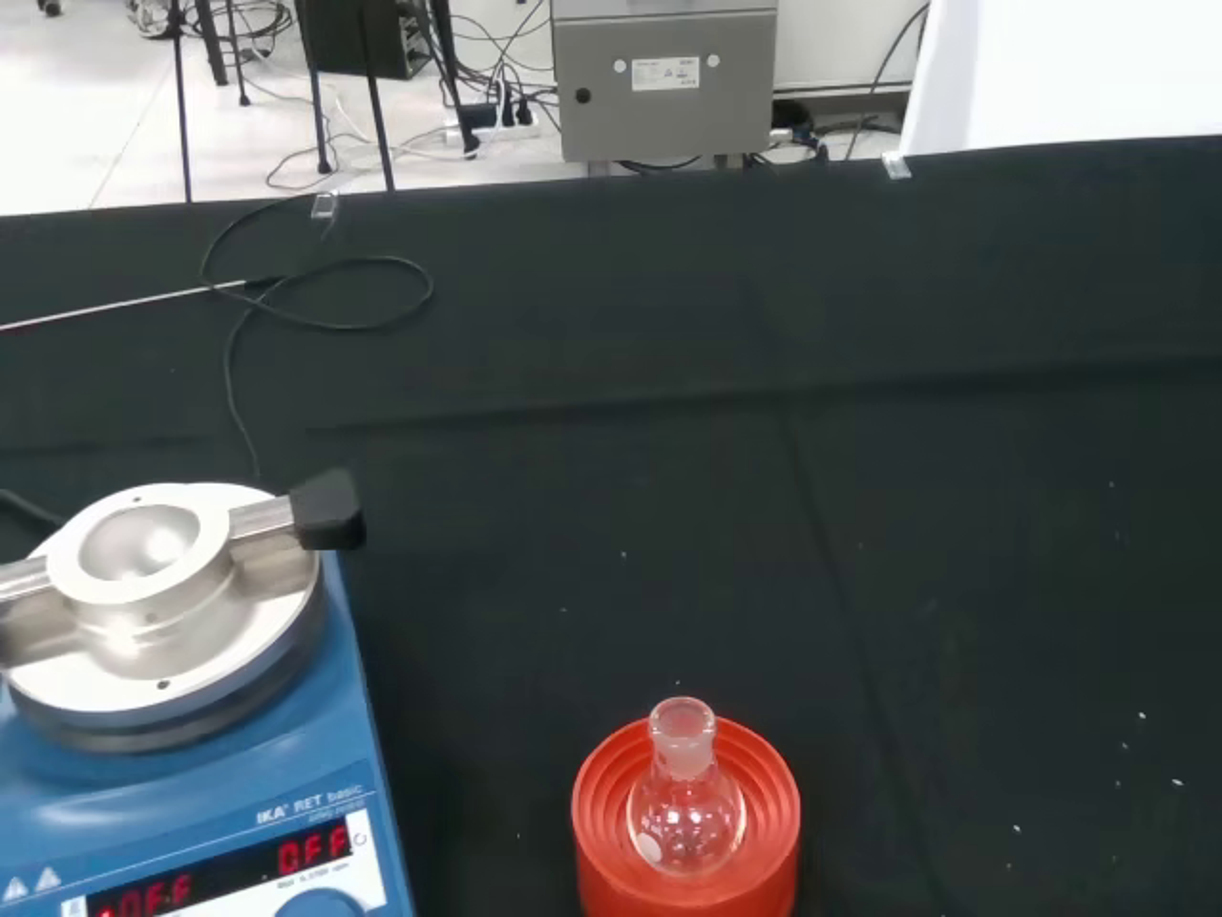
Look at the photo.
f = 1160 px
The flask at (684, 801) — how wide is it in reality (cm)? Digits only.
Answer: 4.3
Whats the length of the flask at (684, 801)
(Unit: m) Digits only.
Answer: 0.070
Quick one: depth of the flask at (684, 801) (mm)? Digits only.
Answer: 468
